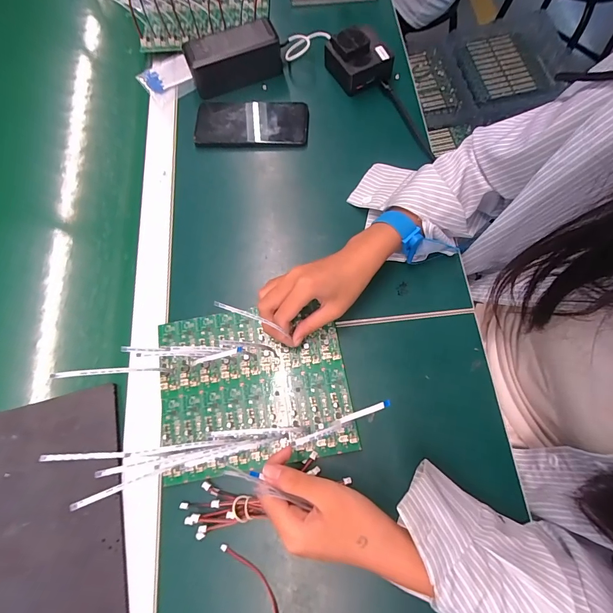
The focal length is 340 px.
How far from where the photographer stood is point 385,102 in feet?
1.538

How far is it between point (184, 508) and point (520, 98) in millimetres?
1038

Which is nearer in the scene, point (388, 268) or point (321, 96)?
point (388, 268)

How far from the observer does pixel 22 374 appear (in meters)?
1.464

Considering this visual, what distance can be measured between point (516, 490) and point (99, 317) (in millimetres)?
473

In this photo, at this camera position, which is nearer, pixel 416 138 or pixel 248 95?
pixel 416 138

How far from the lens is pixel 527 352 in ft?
1.200

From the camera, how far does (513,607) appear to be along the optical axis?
0.243 meters

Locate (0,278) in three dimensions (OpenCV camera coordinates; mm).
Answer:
(-1204, -109, 1337)

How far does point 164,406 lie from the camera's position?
0.360 metres

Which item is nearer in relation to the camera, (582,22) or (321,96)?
(321,96)

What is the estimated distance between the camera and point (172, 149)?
46.8cm

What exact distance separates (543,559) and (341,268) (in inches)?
11.14

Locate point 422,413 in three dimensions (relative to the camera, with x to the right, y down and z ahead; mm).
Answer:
(118, 109, 346)

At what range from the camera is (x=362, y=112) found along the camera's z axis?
475mm

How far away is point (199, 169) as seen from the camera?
461 millimetres

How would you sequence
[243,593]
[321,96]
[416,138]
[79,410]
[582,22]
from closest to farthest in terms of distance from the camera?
[243,593], [79,410], [416,138], [321,96], [582,22]

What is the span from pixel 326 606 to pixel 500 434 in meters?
0.226

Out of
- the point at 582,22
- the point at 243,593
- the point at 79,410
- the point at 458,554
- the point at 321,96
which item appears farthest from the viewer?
the point at 582,22

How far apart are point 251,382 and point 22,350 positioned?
1.587m

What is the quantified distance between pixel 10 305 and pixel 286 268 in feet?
5.076

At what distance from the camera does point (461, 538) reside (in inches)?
10.17

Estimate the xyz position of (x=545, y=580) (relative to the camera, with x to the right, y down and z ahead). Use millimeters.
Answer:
(172, 197, 245)
